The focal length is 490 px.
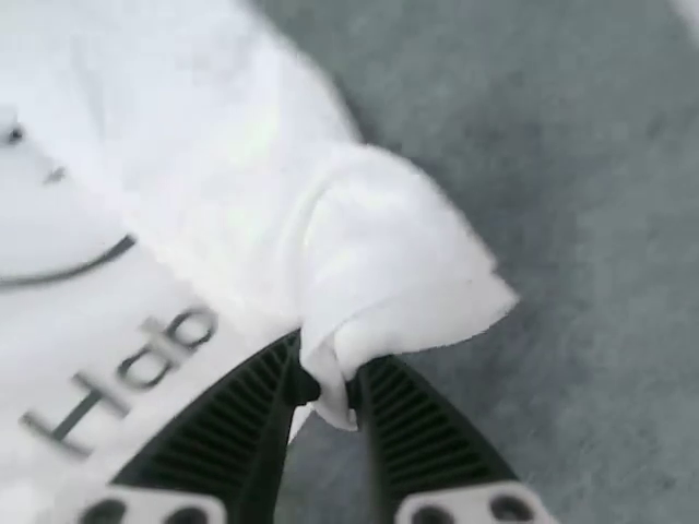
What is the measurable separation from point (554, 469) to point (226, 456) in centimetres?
16.9

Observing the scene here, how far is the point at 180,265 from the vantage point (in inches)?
5.66

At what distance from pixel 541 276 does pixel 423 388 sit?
11.4cm

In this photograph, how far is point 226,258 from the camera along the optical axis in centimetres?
14.3

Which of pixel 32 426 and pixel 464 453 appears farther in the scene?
pixel 32 426

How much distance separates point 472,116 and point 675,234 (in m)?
0.117

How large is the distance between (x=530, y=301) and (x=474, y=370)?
36 millimetres

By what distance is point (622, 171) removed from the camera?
0.699ft

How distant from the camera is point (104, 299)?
13.9cm

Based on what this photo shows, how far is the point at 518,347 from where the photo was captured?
19.8 centimetres

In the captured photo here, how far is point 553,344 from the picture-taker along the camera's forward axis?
20.4 cm

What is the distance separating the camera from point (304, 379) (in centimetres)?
11.8

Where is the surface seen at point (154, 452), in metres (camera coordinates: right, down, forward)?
(-0.035, 0.032, 0.084)

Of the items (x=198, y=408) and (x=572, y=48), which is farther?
(x=572, y=48)

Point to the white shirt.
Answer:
(362,262)

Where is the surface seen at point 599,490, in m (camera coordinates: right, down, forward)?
(0.105, 0.100, 0.217)

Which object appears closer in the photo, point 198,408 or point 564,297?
point 198,408

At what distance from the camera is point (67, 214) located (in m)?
0.135
